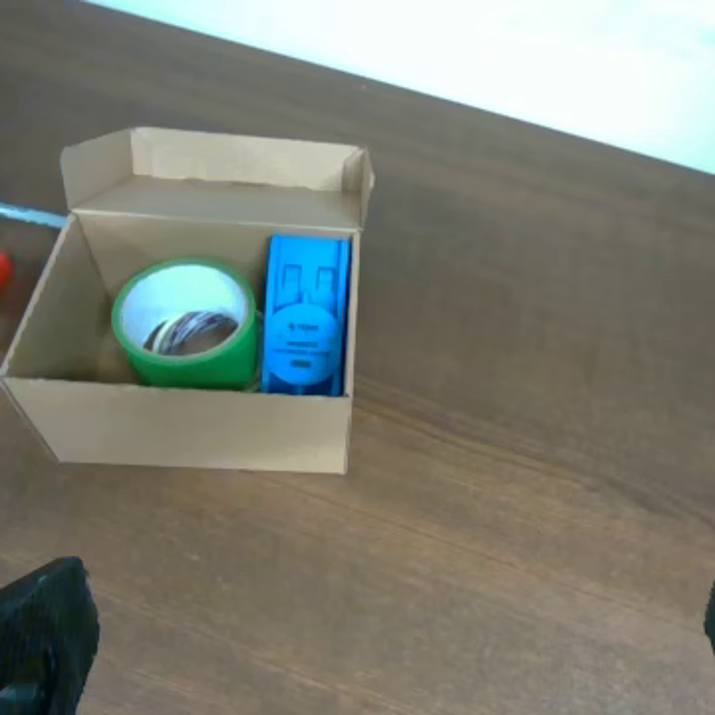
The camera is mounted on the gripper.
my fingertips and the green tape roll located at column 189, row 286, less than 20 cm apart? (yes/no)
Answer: No.
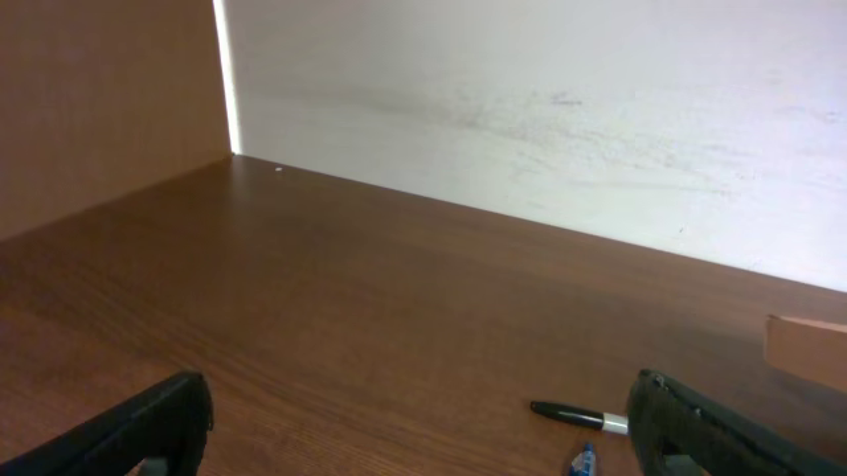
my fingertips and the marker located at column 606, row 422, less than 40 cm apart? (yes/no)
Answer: Yes.
